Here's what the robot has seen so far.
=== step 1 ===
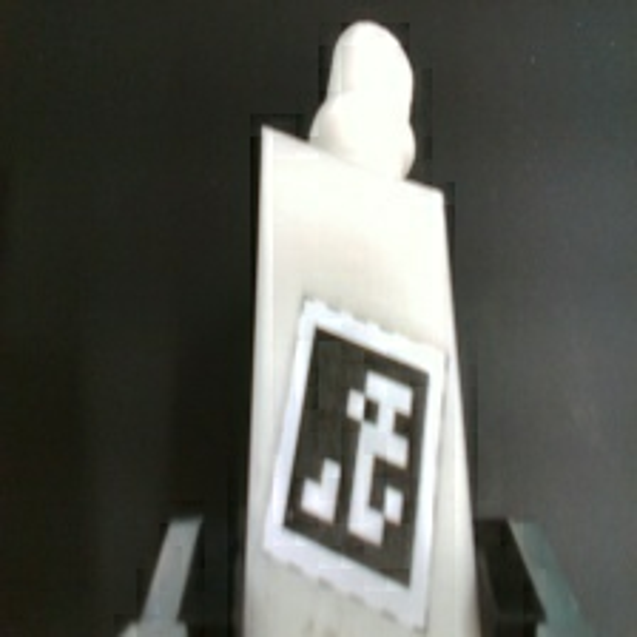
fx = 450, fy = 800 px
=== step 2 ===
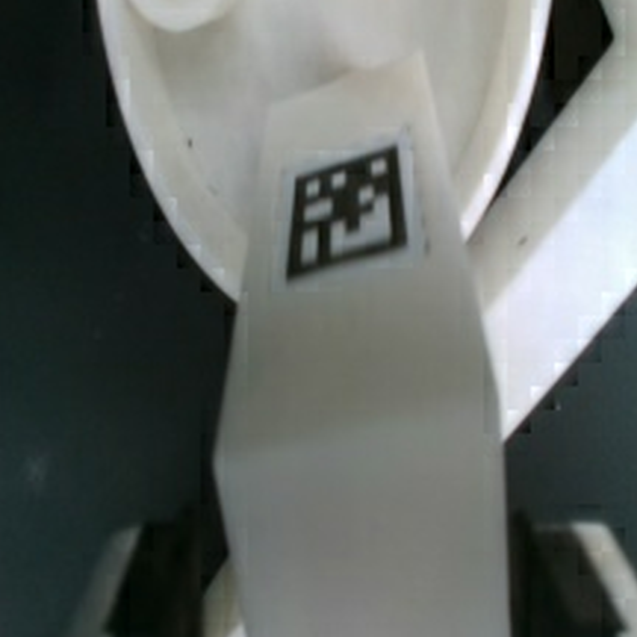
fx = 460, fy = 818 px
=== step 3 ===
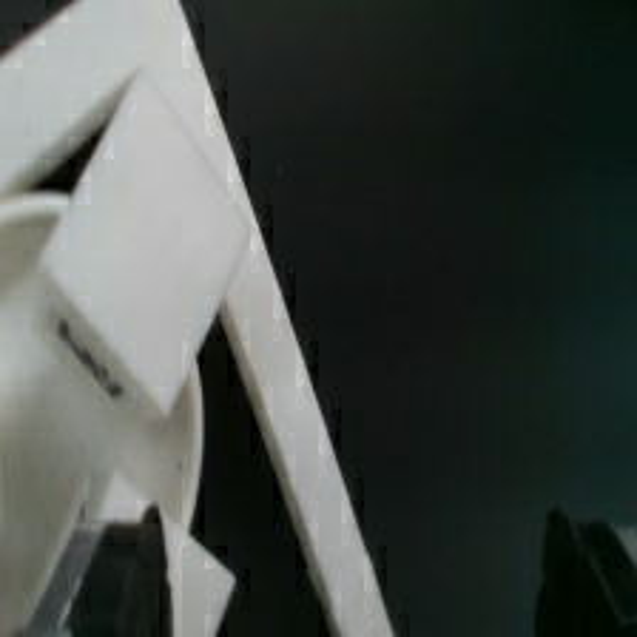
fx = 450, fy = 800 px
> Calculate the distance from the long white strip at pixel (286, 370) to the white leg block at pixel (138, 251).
~89 millimetres
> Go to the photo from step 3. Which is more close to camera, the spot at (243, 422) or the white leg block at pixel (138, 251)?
the white leg block at pixel (138, 251)
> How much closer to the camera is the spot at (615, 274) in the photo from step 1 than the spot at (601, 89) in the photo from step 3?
187 millimetres
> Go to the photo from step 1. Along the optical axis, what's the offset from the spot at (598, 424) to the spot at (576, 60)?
~31 millimetres
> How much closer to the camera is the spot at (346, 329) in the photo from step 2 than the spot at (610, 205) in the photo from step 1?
72 millimetres
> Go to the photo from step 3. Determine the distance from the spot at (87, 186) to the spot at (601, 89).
~334 millimetres
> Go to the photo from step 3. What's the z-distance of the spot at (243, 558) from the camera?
~214 millimetres
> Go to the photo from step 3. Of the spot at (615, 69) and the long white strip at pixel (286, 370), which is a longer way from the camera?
the spot at (615, 69)
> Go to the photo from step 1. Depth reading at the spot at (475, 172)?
~133 millimetres
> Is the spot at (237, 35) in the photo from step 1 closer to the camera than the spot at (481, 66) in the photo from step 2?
no
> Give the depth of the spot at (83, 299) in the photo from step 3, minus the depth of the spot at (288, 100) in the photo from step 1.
-34 millimetres
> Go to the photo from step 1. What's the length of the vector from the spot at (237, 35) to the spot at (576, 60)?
~109 millimetres
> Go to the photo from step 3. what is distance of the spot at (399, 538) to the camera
~253 millimetres
